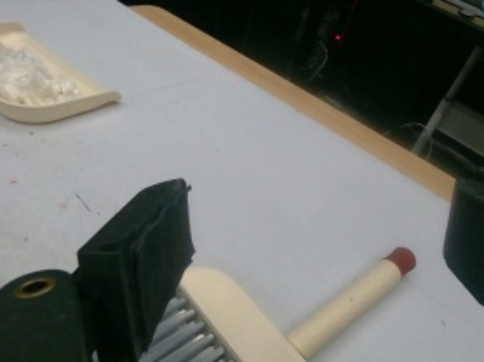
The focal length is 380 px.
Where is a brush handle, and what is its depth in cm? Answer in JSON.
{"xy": [375, 284], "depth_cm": 27.6}
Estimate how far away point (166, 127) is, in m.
0.384
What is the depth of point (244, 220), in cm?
31.9
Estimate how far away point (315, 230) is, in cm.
33.3
